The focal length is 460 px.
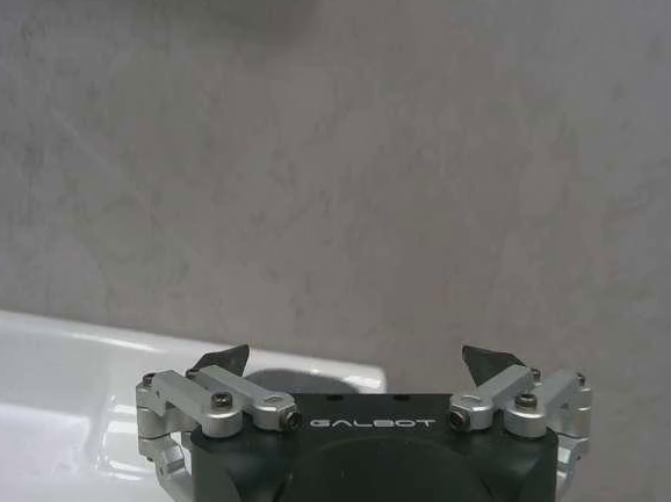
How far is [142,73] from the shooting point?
0.299 metres

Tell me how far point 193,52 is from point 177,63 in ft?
0.042

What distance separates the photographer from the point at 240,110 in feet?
1.007

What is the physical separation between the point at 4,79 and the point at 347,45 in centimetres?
23.1

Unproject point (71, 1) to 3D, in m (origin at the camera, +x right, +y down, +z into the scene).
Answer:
(-0.170, -0.161, 0.287)

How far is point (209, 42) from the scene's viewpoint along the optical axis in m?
0.296

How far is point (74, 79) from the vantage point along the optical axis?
30.0cm

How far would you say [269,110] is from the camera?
30.7 cm

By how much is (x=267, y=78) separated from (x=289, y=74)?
0.015 m

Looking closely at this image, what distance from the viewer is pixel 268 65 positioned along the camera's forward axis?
0.300 meters

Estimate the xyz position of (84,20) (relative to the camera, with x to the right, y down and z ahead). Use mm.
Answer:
(-163, -150, 289)

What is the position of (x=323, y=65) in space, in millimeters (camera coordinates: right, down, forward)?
(-8, -124, 301)

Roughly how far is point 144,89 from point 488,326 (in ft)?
1.022

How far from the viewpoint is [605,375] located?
381 millimetres

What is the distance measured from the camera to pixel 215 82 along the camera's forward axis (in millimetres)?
302

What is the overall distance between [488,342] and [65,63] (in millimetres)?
371

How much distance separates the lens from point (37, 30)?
11.45 inches

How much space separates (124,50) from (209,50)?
5.6 centimetres
